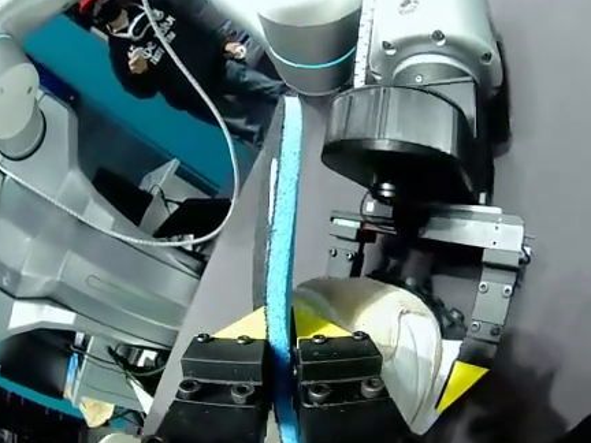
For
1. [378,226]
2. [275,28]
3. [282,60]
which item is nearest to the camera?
[378,226]

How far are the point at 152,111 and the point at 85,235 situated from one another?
1777 millimetres

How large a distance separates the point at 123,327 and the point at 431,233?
765mm

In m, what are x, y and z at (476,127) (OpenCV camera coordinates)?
(0.091, -0.045, 0.119)

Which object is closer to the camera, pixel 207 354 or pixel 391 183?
pixel 207 354

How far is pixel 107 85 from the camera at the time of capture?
5.437ft

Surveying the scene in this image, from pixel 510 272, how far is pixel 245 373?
0.433 feet

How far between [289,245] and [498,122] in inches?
9.26

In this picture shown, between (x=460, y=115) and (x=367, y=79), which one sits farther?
(x=367, y=79)

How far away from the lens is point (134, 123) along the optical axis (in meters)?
1.86

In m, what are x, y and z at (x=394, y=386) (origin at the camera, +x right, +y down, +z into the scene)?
(0.043, 0.072, 0.106)

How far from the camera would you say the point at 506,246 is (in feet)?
0.37

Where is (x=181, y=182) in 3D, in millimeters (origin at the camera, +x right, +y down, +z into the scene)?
(-486, -163, 1161)

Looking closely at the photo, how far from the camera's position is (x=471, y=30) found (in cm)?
11.9

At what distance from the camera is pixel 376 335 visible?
4.44 inches

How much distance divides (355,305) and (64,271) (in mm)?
662

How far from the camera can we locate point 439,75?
136 millimetres

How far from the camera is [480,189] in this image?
0.13 metres

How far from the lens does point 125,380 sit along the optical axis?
0.91 metres

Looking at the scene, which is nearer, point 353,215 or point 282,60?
point 353,215

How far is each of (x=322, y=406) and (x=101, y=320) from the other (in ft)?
2.49

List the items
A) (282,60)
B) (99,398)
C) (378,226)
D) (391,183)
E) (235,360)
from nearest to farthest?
(235,360)
(391,183)
(378,226)
(282,60)
(99,398)

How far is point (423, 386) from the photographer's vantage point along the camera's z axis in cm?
11.1
